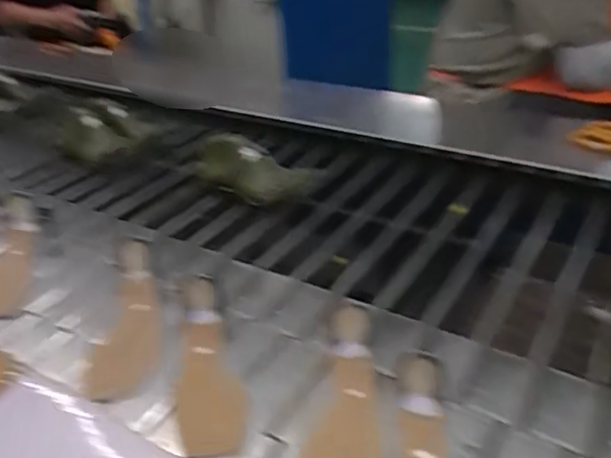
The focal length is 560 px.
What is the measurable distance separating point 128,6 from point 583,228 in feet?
5.196

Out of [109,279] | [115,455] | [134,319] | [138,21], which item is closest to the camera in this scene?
[115,455]

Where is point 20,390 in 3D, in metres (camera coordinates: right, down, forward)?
(-0.291, 0.164, 0.580)

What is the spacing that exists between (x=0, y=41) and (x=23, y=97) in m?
0.974

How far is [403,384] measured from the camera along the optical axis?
22.43 inches

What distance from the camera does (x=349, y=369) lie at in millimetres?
616

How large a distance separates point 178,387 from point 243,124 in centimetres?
69.1

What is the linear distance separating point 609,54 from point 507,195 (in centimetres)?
41.7

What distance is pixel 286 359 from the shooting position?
656mm

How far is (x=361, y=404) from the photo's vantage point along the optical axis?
0.582 m

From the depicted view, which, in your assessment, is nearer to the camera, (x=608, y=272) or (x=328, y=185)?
(x=608, y=272)

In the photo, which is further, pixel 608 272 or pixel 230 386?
pixel 608 272

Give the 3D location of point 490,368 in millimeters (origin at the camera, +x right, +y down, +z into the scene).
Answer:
(207, 156, 631)

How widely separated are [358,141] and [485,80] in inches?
15.73

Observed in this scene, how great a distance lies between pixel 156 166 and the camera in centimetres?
127.3

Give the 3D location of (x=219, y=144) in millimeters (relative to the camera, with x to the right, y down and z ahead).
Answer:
(-154, -151, 1011)

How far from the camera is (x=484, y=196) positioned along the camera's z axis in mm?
956

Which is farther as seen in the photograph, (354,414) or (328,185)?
(328,185)

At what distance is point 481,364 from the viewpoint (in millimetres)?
635

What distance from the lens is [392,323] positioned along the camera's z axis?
693 millimetres

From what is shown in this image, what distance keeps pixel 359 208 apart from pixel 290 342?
1.240 feet

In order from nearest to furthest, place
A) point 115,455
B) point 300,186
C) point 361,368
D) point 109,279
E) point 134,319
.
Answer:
1. point 115,455
2. point 361,368
3. point 134,319
4. point 109,279
5. point 300,186

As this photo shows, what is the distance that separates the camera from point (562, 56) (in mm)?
1103
